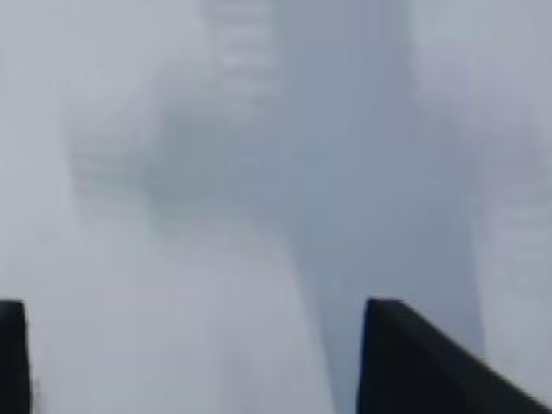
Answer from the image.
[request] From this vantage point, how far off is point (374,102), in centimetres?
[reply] ~27.9cm
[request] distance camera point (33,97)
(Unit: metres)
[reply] ~0.256m
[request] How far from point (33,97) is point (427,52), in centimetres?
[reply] ~14.0cm
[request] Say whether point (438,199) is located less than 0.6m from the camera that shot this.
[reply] yes
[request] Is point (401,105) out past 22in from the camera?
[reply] no
